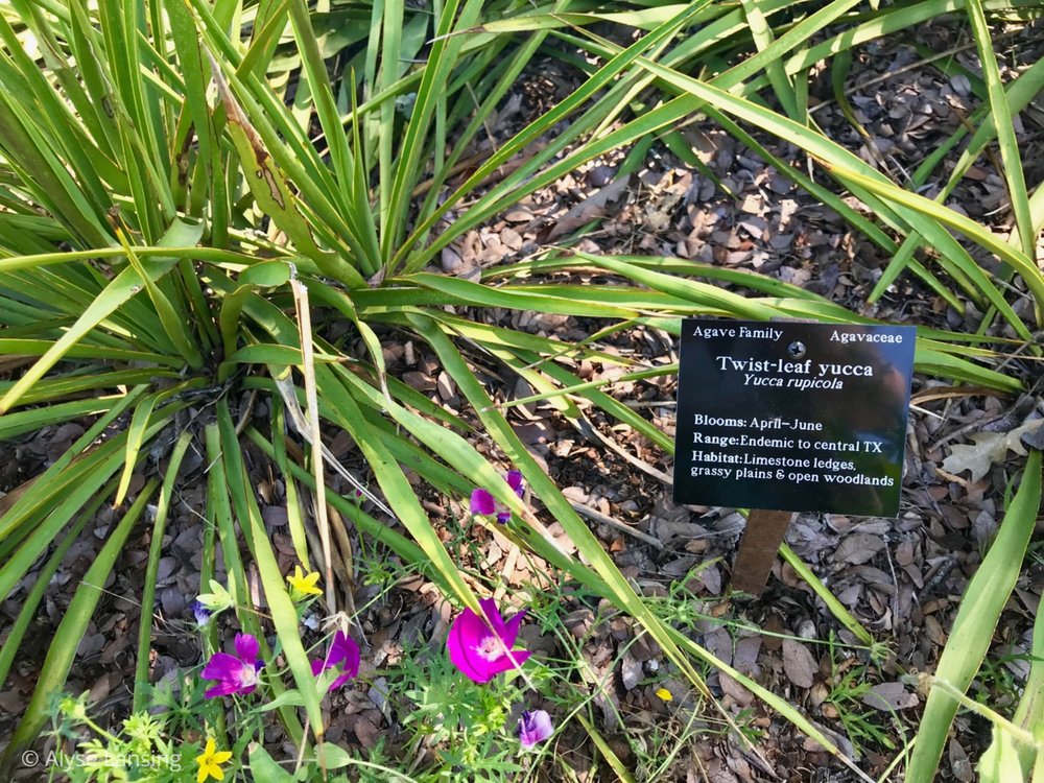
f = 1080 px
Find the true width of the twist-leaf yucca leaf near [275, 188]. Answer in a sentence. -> To grasp the twist-leaf yucca leaf near [275, 188], the gripper must open about 22 mm.
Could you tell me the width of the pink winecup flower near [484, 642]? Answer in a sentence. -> The width across the pink winecup flower near [484, 642] works out to 49 mm.
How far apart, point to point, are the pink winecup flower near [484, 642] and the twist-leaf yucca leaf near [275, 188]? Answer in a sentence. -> The vector from the pink winecup flower near [484, 642] to the twist-leaf yucca leaf near [275, 188] has a length of 321 mm.
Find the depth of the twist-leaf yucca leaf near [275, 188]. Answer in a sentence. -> Seen from the camera, the twist-leaf yucca leaf near [275, 188] lies at a depth of 698 mm.
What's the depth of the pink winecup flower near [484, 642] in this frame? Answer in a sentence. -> The pink winecup flower near [484, 642] lies at roughly 674 mm from the camera.
